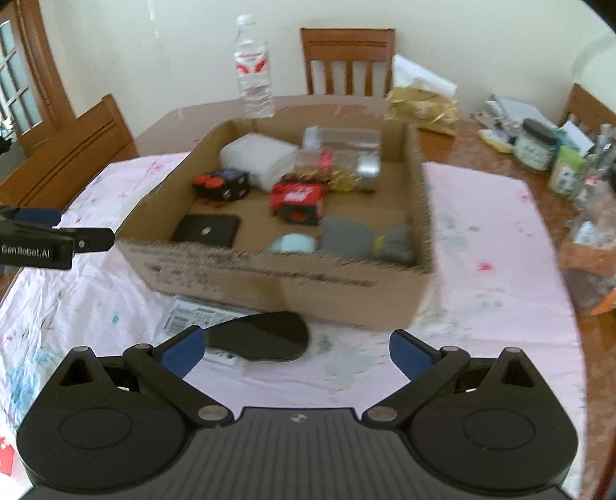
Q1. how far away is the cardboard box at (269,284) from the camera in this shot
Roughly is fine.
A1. Around 20 cm

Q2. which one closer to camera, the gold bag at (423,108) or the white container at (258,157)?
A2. The white container

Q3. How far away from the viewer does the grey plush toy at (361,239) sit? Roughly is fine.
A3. Around 21 cm

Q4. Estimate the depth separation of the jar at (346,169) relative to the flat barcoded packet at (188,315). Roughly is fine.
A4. Around 5 cm

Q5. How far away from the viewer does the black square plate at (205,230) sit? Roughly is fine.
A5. Around 28 cm

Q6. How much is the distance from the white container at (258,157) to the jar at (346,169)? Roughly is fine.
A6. Around 10 cm

